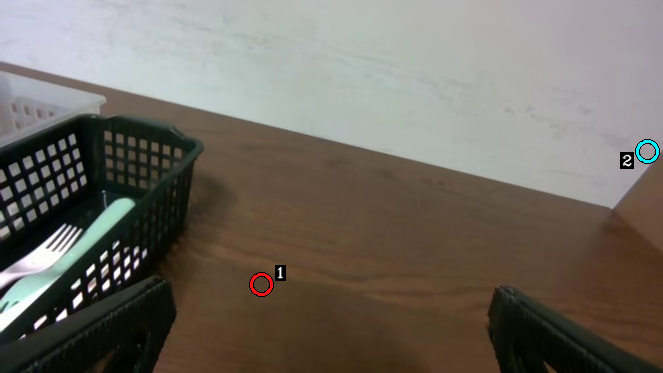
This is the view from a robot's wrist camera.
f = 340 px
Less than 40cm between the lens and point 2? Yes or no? No
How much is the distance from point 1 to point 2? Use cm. 70.5cm
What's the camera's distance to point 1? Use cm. 30.8cm
